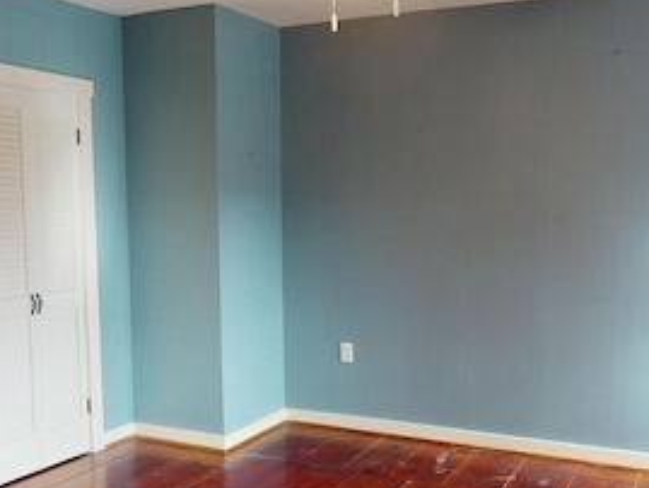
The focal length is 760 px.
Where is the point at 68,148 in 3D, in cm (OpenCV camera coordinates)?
(-135, -49, 409)

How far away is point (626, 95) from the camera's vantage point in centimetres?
385

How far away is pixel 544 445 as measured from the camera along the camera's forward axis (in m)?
4.08

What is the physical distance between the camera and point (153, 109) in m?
4.36

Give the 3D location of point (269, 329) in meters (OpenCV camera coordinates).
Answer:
(-0.34, 0.54, 4.67)

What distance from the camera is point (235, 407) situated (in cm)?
433

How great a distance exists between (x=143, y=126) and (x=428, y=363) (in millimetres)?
2123

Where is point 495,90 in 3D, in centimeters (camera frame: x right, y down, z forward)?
(93, -82, 413)

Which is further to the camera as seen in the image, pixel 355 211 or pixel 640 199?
pixel 355 211

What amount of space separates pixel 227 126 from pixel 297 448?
6.09 feet

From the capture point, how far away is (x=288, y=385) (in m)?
4.82

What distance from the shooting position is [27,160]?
12.7 ft

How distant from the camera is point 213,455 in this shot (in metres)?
4.20

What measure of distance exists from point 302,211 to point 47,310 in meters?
1.59

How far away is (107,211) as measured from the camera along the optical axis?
4.33 metres

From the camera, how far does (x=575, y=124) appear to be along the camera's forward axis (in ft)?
13.0

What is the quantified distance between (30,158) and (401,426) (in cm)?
253

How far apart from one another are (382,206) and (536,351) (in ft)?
3.93

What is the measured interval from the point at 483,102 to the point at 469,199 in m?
0.53
